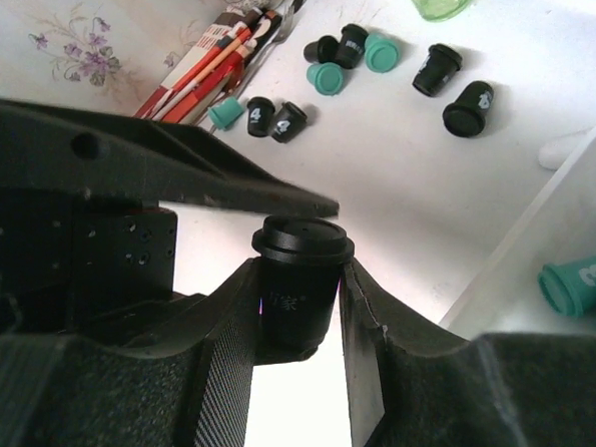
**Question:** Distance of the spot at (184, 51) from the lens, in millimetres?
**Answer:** 717

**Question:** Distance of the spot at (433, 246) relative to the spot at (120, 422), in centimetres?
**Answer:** 30.7

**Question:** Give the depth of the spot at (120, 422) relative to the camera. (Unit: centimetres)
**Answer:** 4.5

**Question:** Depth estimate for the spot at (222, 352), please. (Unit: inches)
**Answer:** 3.2

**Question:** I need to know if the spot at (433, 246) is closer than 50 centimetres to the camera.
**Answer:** Yep

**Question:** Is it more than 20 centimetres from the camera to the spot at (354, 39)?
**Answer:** Yep

